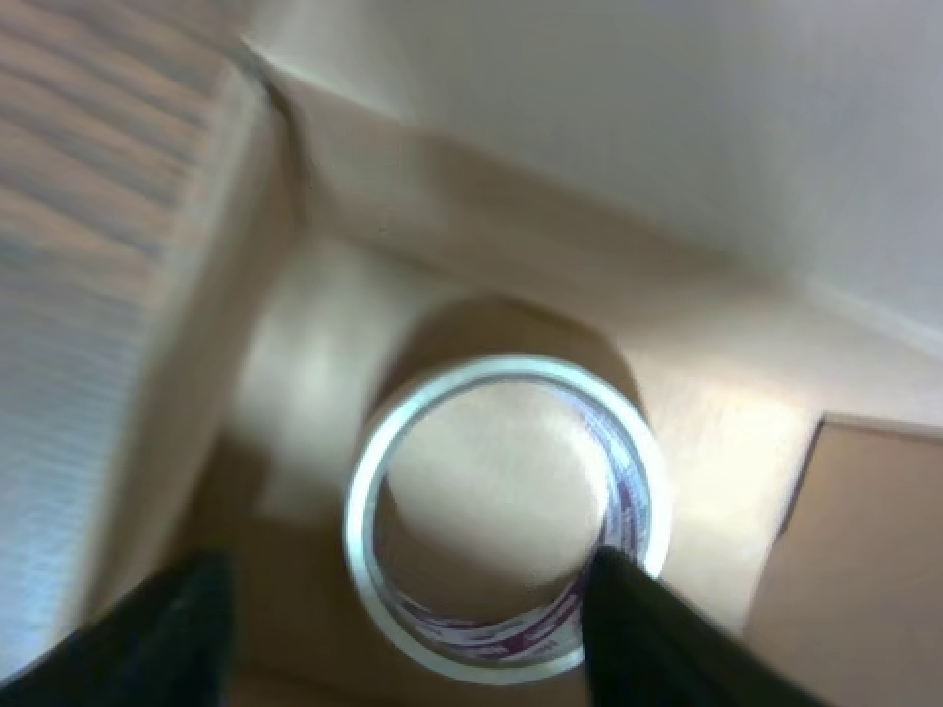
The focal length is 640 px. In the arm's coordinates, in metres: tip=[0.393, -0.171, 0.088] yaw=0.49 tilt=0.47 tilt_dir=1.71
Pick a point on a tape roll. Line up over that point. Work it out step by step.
Tape roll: at (511, 651)
Where the gripper would land: (351, 478)
Error right in the image ≈ 0.048 m
Error up in the image ≈ -0.053 m
Image right, in the arm's axes = (cos(yaw), sin(yaw)) = (cos(0.49), sin(0.49)) = (0.882, 0.471)
Image up, in the arm's axes = (-sin(yaw), cos(yaw)) = (-0.471, 0.882)
Move = error right × image right + error up × image up = 0.048 × (0.882, 0.471) + (-0.053) × (-0.471, 0.882) = (0.067, -0.024) m
Goal = tip + move = (0.393, -0.171) + (0.067, -0.024) = (0.460, -0.195) m
Length of the move = √(0.067² + (-0.024)²) = 0.071 m
Lined up already (within 0.02 m)? 0.071 ≥ 0.02, so no
